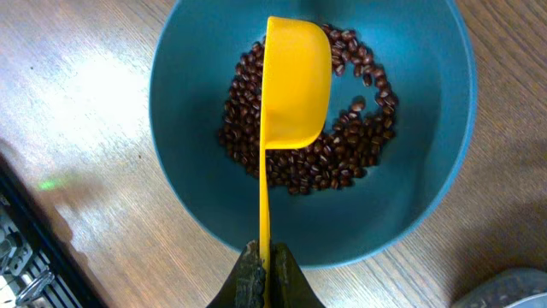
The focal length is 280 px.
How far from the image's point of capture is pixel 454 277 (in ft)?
0.700

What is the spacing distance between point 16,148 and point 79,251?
177 millimetres

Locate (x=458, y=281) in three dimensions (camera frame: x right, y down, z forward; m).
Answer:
(0.145, 0.100, 0.213)

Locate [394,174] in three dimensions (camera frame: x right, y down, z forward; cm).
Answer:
(7.9, 1.4, 17.6)

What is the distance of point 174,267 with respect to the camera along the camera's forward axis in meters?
0.316

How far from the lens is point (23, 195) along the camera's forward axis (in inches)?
15.95

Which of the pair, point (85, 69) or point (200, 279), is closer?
point (200, 279)

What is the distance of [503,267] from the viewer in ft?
0.660

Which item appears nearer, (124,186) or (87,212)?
(124,186)

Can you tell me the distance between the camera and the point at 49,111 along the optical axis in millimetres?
360

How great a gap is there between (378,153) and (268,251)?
0.129 m

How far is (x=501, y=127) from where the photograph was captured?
0.191 metres

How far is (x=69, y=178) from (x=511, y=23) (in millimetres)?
476

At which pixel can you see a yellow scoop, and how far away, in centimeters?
(294, 81), 12.4 centimeters

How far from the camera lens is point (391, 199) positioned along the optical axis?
6.67 inches

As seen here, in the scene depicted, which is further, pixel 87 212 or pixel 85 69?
pixel 87 212

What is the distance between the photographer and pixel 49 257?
37.3cm

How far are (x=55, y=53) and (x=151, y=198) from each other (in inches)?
8.71
